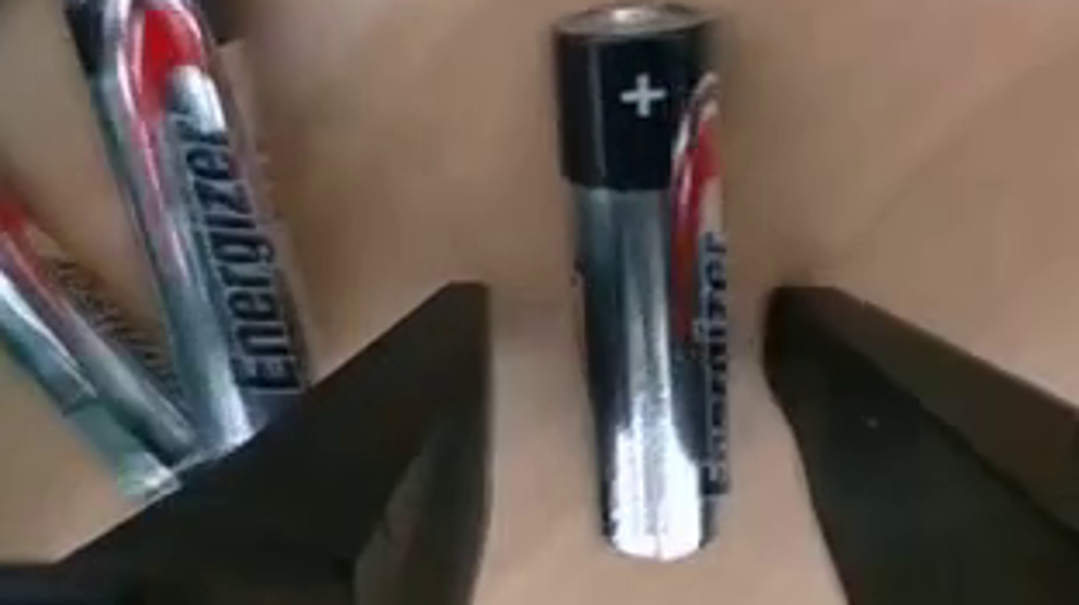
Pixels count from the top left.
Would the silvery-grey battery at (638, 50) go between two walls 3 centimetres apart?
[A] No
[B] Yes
B
